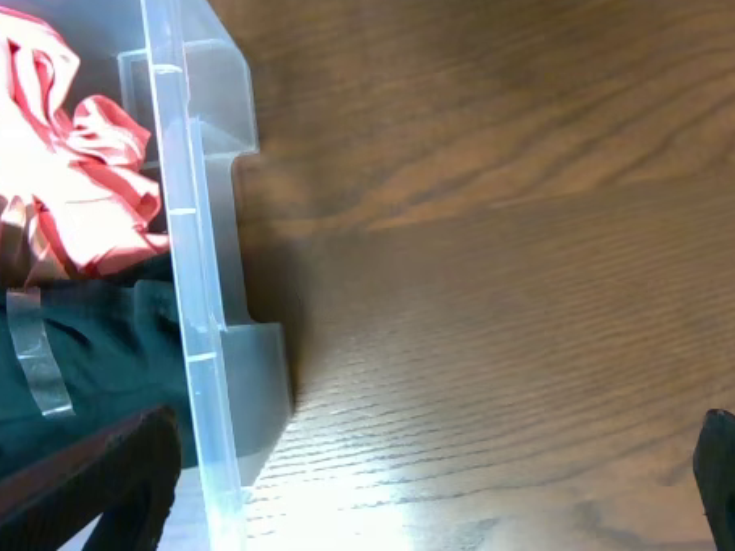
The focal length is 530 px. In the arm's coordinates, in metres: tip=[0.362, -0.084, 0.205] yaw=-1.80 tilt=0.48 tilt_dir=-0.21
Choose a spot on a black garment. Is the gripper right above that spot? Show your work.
Black garment: pixel (112, 319)
Spot straight below the gripper: (440, 337)
Gap right in the picture ≈ -0.147 m
Gap up in the picture ≈ 0.014 m
Picture right, in the arm's axes = (cos(yaw), sin(yaw)) = (cos(-1.80), sin(-1.80)) = (-0.227, -0.974)
Picture up, in the arm's axes = (-sin(yaw), cos(yaw)) = (0.974, -0.227)
Move = gap right × picture right + gap up × picture up = -0.147 × (-0.227, -0.974) + 0.014 × (0.974, -0.227) = (0.047, 0.140) m
New position = tip + move = (0.362, -0.084) + (0.047, 0.140) = (0.409, 0.056) m
Distance to move = √(0.047² + 0.140²) = 0.148 m
Lined up (within 0.02 m)? 0.148 ≥ 0.02, so no
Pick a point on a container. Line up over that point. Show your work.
Container: pixel (94, 2)
Spot straight below the gripper: (440, 337)
Gap right in the picture ≈ -0.188 m
Gap up in the picture ≈ 0.181 m
Picture right, in the arm's axes = (cos(yaw), sin(yaw)) = (cos(-1.80), sin(-1.80)) = (-0.227, -0.974)
Picture up, in the arm's axes = (-sin(yaw), cos(yaw)) = (0.974, -0.227)
Move = gap right × picture right + gap up × picture up = -0.188 × (-0.227, -0.974) + 0.181 × (0.974, -0.227) = (0.219, 0.142) m
New position = tip + move = (0.362, -0.084) + (0.219, 0.142) = (0.581, 0.058) m
Distance to move = √(0.219² + 0.142²) = 0.261 m
Lined up already (within 0.02 m)? 0.261 ≥ 0.02, so no
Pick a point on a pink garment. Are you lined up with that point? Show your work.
Pink garment: pixel (41, 197)
Spot straight below the gripper: (440, 337)
Gap right in the picture ≈ -0.196 m
Gap up in the picture ≈ 0.071 m
Picture right, in the arm's axes = (cos(yaw), sin(yaw)) = (cos(-1.80), sin(-1.80)) = (-0.227, -0.974)
Picture up, in the arm's axes = (-sin(yaw), cos(yaw)) = (0.974, -0.227)
Move = gap right × picture right + gap up × picture up = -0.196 × (-0.227, -0.974) + 0.071 × (0.974, -0.227) = (0.114, 0.175) m
New position = tip + move = (0.362, -0.084) + (0.114, 0.175) = (0.476, 0.091) m
Distance to move = √(0.114² + 0.175²) = 0.209 m
Lined up (within 0.02 m)? 0.209 ≥ 0.02, so no
